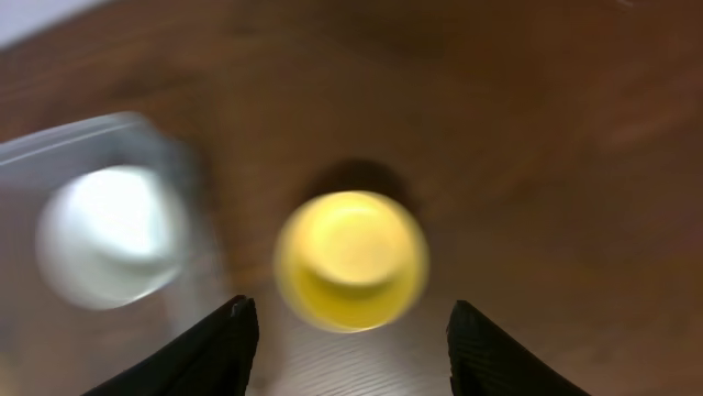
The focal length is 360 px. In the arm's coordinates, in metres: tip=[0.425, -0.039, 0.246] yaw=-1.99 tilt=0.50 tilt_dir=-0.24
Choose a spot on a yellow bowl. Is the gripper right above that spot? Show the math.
Yellow bowl: at (349, 259)
Going straight down, the gripper lands at: (374, 247)
Offset right in the picture ≈ -0.025 m
Offset up in the picture ≈ -0.011 m
Picture right, in the arm's axes = (cos(yaw), sin(yaw)) = (cos(-1.99), sin(-1.99)) = (-0.407, -0.913)
Picture up, in the arm's axes = (-sin(yaw), cos(yaw)) = (0.913, -0.407)
Move = offset right · picture right + offset up · picture up = -0.025 · (-0.407, -0.913) + (-0.011) · (0.913, -0.407) = (0.000, 0.027) m
New position = tip + move = (0.425, -0.039) + (0.000, 0.027) = (0.425, -0.012) m
Length of the move = √(0.000² + 0.027²) = 0.027 m
Lined up (within 0.02 m)? 0.027 ≥ 0.02, so no
